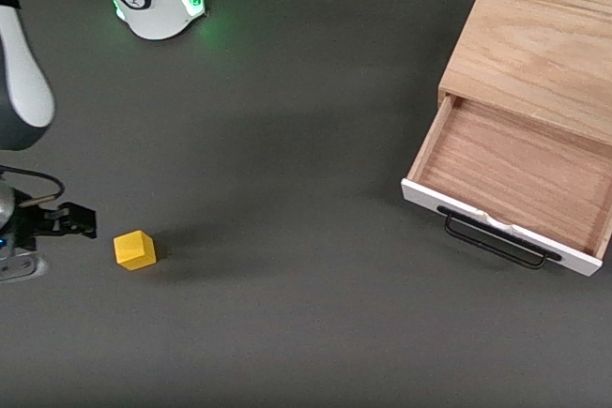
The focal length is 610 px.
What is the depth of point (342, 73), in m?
1.215
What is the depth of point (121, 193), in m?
1.148
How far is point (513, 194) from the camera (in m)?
0.987
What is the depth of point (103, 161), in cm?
117.3
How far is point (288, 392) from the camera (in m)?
1.013
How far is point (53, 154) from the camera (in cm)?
118.7
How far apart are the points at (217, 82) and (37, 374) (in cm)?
61.8
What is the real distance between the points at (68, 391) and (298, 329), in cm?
38.9
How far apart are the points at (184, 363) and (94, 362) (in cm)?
15.3
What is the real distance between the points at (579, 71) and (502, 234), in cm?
28.4
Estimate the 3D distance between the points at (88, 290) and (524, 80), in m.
0.828
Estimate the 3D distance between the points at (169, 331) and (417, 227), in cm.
46.5
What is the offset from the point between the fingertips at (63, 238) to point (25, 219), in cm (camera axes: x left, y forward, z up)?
-2.8, -13.8, 3.1
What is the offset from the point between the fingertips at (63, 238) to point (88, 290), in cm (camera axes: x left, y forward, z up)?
5.4, 18.2, -9.9
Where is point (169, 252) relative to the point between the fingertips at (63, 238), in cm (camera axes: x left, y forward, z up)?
-8.0, 20.4, -3.4
